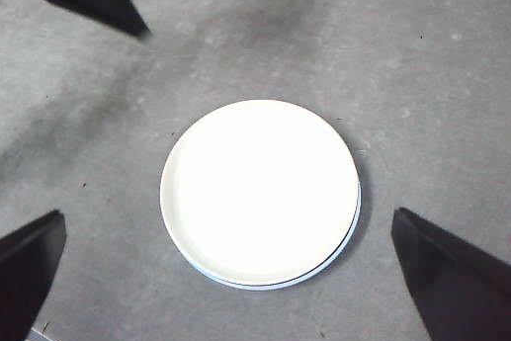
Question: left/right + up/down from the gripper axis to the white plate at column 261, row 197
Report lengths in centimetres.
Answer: Go 3.5 cm right and 18.2 cm down.

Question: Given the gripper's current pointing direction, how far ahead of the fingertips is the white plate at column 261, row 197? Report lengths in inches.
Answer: Still 12.2 in.

